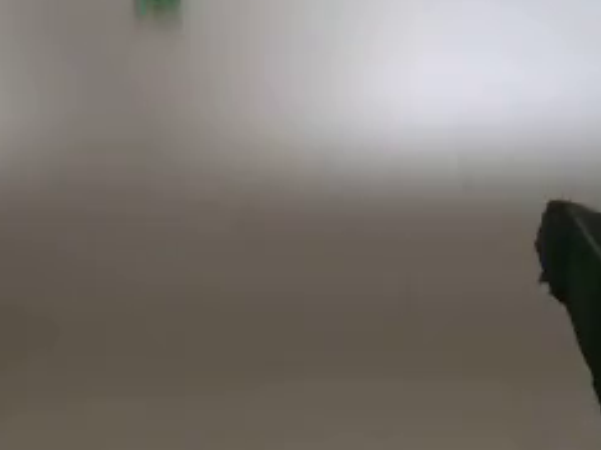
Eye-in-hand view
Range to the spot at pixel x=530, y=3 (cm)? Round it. 27 centimetres.
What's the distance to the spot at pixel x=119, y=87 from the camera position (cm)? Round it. 27 centimetres.
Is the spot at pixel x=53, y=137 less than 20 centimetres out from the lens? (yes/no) No.
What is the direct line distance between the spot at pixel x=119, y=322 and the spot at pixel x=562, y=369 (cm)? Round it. 15 centimetres.
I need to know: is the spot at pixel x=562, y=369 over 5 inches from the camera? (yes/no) Yes.
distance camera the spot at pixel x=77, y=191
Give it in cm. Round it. 29 centimetres.
